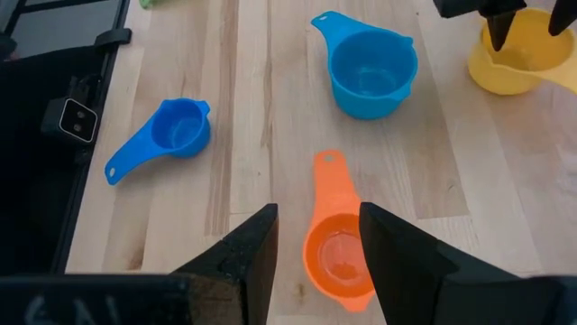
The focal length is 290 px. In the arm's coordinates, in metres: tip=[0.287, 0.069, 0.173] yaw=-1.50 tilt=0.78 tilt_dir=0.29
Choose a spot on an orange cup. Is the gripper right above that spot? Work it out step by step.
Orange cup: pixel (334, 256)
Spot straight below the gripper: (340, 256)
Gap right in the image ≈ -0.007 m
Gap up in the image ≈ -0.001 m
Image right, in the arm's axes = (cos(yaw), sin(yaw)) = (cos(-1.50), sin(-1.50)) = (0.071, -0.997)
Image up, in the arm's axes = (-sin(yaw), cos(yaw)) = (0.997, 0.071)
Move = gap right · image right + gap up · image up = -0.007 · (0.071, -0.997) + (-0.001) · (0.997, 0.071) = (-0.001, 0.007) m
Target = tip + move = (0.287, 0.069) + (-0.001, 0.007) = (0.286, 0.076) m
Distance to move = √((-0.001)² + 0.007²) = 0.007 m
Lined up (within 0.02 m)? 0.007 < 0.02, so yes
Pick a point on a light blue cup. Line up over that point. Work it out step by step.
Light blue cup: pixel (373, 63)
Spot straight below the gripper: (340, 256)
Gap right in the image ≈ 0.049 m
Gap up in the image ≈ 0.201 m
Image right, in the arm's axes = (cos(yaw), sin(yaw)) = (cos(-1.50), sin(-1.50)) = (0.071, -0.997)
Image up, in the arm's axes = (-sin(yaw), cos(yaw)) = (0.997, 0.071)
Move = gap right · image right + gap up · image up = 0.049 · (0.071, -0.997) + 0.201 · (0.997, 0.071) = (0.204, -0.035) m
Target = tip + move = (0.287, 0.069) + (0.204, -0.035) = (0.491, 0.034) m
Distance to move = √(0.204² + (-0.035)²) = 0.207 m
Already lined up (within 0.02 m)? 0.207 ≥ 0.02, so no
